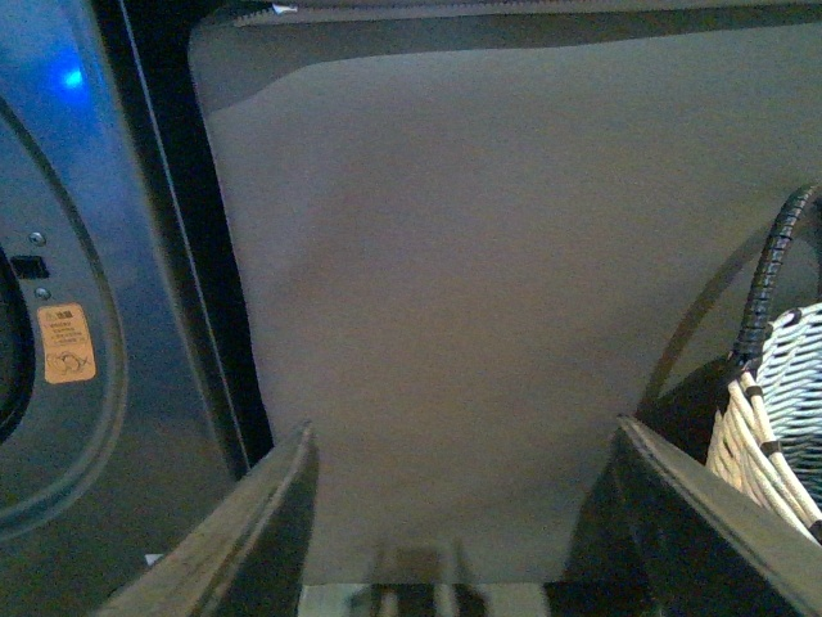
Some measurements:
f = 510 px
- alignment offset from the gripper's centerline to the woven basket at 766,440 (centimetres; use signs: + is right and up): (+14.8, -8.9)
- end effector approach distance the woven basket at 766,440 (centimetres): 9.0
